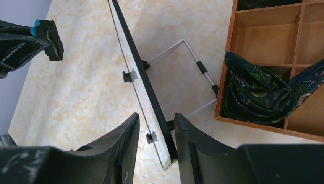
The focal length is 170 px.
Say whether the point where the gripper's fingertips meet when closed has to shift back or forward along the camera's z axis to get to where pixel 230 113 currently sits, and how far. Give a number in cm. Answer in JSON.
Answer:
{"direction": "forward", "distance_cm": 9.7}

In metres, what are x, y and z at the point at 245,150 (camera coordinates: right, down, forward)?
(0.018, 0.012, 0.035)

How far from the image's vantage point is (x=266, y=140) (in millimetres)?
251

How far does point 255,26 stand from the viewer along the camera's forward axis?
0.920 ft

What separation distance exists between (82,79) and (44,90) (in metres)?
0.241

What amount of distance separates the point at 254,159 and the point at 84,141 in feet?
1.655

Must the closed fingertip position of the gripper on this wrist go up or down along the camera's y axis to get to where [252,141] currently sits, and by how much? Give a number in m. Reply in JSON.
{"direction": "down", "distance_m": 0.056}

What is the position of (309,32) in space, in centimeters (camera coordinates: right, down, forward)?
(22.0, -9.0, 24.3)

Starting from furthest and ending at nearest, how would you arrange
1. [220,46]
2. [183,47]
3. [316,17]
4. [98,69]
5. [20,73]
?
[20,73], [98,69], [183,47], [220,46], [316,17]

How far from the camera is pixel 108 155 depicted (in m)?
0.063

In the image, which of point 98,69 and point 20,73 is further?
point 20,73

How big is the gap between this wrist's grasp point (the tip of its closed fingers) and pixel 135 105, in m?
0.250

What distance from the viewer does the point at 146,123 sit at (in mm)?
363

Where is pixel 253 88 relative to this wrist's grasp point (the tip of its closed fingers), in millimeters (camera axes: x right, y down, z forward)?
(124, -26, 65)

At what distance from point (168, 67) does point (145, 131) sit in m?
0.149

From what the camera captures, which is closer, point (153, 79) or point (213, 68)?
point (213, 68)

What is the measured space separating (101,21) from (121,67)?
0.643 feet

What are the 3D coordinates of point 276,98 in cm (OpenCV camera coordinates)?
(13.5, 0.6, 19.2)

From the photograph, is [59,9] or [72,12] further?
[59,9]

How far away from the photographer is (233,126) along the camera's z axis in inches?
10.93

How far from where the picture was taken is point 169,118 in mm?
340

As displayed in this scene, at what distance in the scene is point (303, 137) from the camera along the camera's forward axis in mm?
196

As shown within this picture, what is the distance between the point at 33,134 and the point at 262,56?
773mm

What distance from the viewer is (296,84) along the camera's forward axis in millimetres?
196

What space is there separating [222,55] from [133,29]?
0.818 feet

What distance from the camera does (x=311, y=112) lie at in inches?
8.93

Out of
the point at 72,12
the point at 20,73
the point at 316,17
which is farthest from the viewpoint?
the point at 20,73
